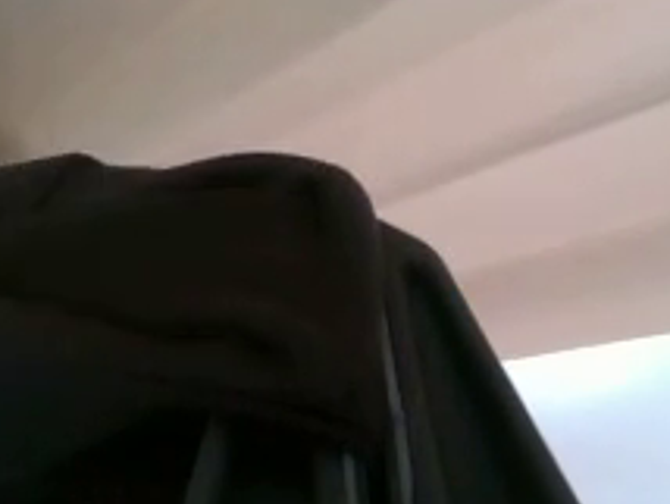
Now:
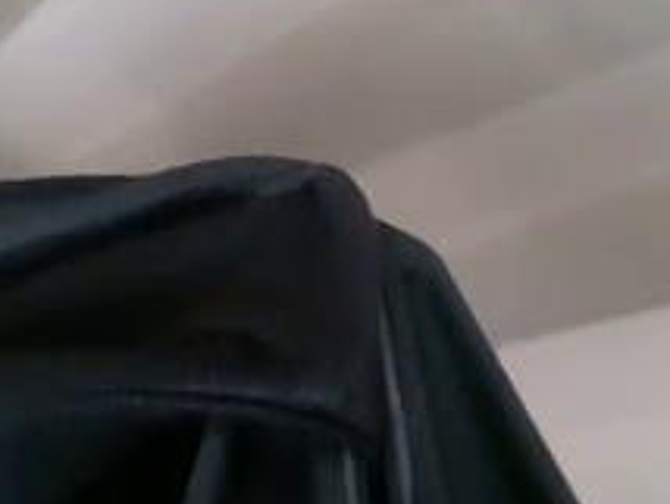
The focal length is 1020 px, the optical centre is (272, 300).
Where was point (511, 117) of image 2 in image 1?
out of view
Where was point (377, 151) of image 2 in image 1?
out of view
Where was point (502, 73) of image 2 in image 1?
out of view
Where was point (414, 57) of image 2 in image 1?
out of view
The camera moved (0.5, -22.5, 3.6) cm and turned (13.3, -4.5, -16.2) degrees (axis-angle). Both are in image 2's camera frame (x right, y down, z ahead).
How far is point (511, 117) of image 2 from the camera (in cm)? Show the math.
In image 1: out of view, so can't triangulate
Depth by eye ≈ 64.8 cm
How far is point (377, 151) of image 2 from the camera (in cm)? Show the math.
In image 1: out of view, so can't triangulate
Depth by eye ≈ 74.0 cm
